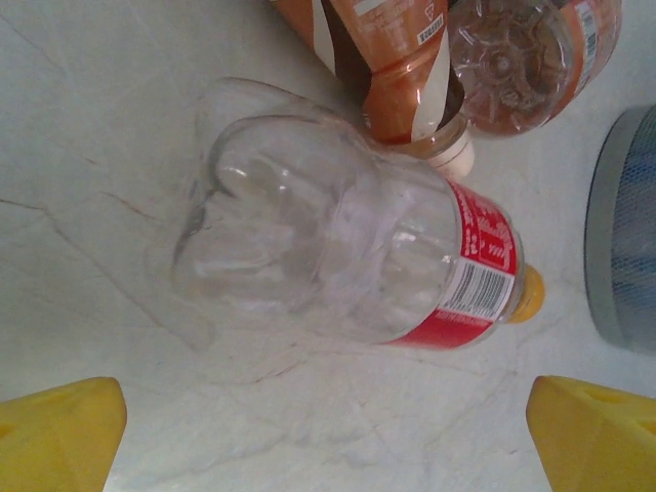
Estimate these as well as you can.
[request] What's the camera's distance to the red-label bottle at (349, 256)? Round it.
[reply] roughly 0.09 m
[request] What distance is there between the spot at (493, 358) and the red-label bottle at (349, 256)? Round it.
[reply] roughly 0.18 m
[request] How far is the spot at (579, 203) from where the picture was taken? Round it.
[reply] roughly 0.29 m
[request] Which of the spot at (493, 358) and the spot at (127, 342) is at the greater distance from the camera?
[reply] the spot at (493, 358)
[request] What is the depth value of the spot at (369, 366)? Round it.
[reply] roughly 0.18 m
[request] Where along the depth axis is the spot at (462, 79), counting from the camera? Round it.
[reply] roughly 0.15 m
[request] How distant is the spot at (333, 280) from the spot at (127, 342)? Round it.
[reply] roughly 0.07 m
